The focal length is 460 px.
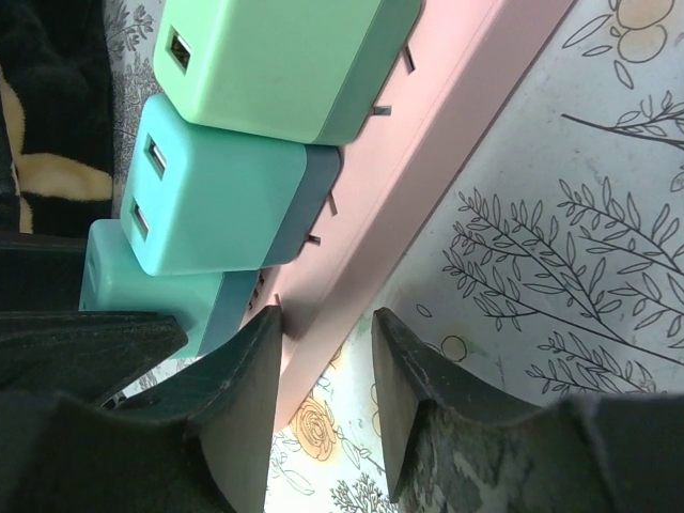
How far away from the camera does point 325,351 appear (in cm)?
16.5

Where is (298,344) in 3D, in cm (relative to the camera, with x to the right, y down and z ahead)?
(-1.4, 2.9, 15.2)

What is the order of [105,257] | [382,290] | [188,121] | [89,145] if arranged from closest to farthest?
1. [188,121]
2. [105,257]
3. [382,290]
4. [89,145]

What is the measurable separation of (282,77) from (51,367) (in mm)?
91

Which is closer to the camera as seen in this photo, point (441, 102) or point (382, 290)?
point (441, 102)

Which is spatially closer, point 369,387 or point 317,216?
point 317,216

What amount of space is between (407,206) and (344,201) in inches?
0.67

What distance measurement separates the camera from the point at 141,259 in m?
0.113

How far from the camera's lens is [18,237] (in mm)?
128

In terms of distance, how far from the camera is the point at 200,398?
77mm

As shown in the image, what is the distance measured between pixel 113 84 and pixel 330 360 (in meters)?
0.269

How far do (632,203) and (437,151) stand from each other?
0.145 feet

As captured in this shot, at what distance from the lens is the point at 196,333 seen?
0.140m

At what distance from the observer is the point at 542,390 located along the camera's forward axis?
4.67 inches

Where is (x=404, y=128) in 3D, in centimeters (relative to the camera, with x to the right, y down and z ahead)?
(1.5, -3.0, 11.0)

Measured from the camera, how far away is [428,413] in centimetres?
7.1

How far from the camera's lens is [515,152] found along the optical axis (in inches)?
4.70

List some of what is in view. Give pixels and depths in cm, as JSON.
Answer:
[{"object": "pink power strip", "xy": [429, 139], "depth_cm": 10.9}]
